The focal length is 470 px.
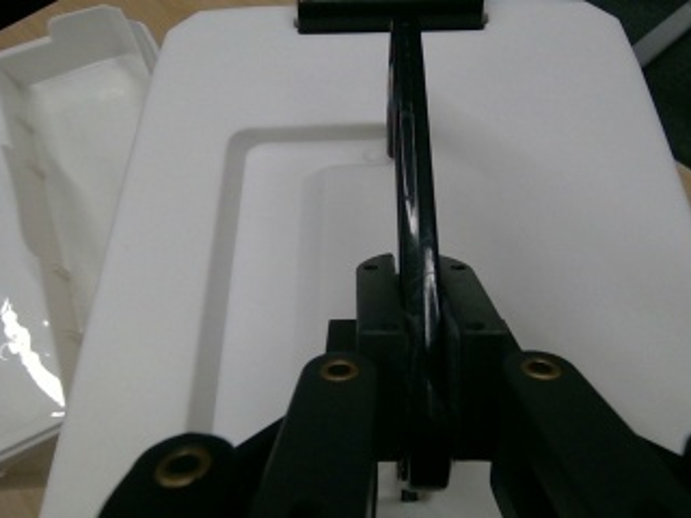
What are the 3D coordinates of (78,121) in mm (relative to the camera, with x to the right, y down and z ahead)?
(-234, -121, 423)

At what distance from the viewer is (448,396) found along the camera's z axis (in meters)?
0.082

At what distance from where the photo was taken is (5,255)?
375 millimetres

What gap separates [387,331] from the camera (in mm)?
78

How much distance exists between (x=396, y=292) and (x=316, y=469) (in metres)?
0.046

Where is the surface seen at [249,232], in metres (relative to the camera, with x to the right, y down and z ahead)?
(-0.040, -0.011, 0.198)

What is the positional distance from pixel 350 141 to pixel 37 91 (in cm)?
37.9

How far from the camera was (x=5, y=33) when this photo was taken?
50.0cm

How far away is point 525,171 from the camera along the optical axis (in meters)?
0.187

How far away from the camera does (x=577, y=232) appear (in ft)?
0.569

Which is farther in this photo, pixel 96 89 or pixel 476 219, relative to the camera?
pixel 96 89

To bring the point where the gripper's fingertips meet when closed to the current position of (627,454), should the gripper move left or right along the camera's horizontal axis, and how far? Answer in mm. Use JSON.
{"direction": "right", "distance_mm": 18}

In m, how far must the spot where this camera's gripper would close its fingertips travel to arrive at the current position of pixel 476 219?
0.082

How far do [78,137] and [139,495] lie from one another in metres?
0.438

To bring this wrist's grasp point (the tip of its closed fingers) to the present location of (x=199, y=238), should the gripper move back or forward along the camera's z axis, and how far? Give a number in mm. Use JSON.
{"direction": "forward", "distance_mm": 79}

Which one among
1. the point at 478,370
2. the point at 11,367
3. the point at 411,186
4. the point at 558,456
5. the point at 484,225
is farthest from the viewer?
the point at 11,367

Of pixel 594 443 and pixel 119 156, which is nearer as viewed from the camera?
pixel 594 443

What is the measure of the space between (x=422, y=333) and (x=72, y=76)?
0.485 m

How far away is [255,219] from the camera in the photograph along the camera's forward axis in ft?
0.658

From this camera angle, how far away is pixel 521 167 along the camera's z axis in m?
0.188

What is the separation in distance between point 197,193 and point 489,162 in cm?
12.2

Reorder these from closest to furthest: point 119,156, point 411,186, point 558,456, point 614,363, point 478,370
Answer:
point 558,456 → point 478,370 → point 411,186 → point 614,363 → point 119,156

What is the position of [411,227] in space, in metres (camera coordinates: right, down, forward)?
(0.013, -0.006, 0.095)

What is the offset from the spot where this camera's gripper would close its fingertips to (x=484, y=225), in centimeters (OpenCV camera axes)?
(3.9, -2.2, 6.7)

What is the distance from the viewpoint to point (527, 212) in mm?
179

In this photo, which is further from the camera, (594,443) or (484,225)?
(484,225)

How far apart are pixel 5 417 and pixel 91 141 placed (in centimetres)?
22.6
